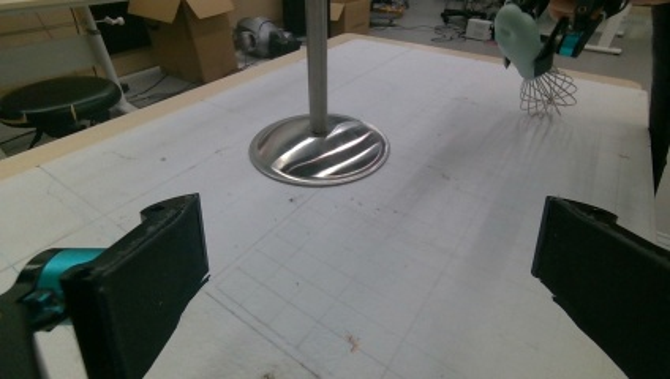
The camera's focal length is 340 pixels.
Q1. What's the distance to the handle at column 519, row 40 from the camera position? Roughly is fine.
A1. 27 cm

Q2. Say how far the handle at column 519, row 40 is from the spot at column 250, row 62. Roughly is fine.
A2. 230 cm

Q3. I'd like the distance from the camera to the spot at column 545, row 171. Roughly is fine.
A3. 33 cm

